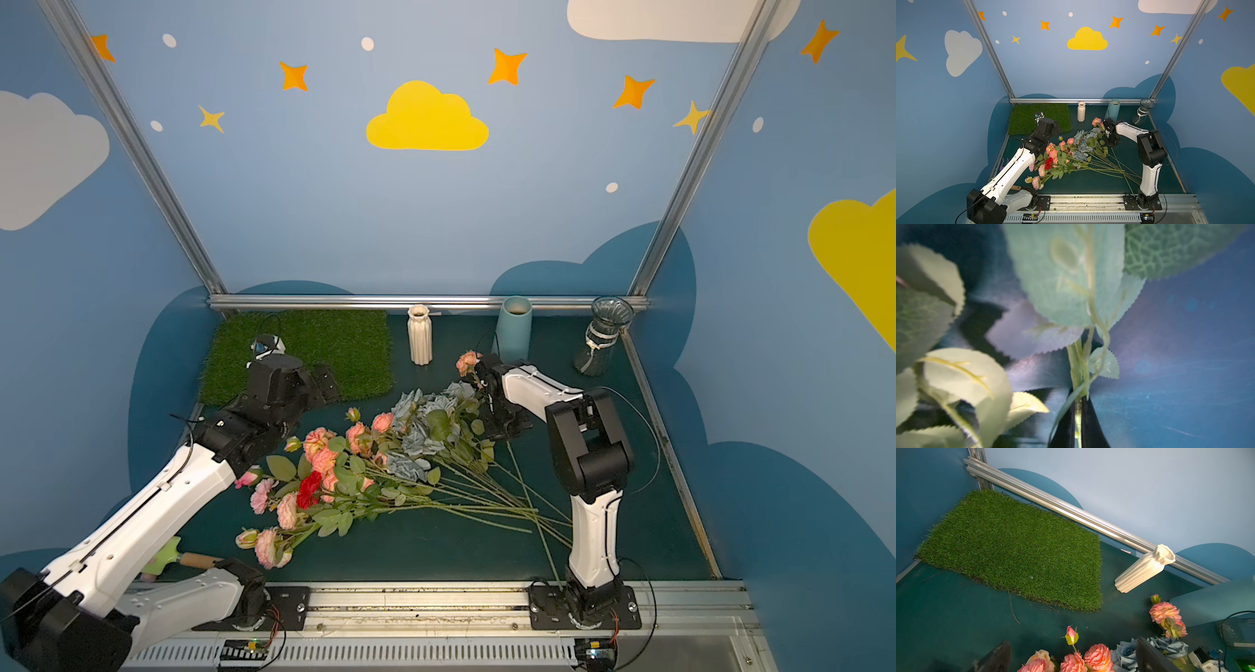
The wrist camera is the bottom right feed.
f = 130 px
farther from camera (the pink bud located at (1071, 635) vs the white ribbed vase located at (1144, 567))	the white ribbed vase
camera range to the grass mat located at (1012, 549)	0.364m
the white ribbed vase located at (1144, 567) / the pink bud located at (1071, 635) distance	0.231m
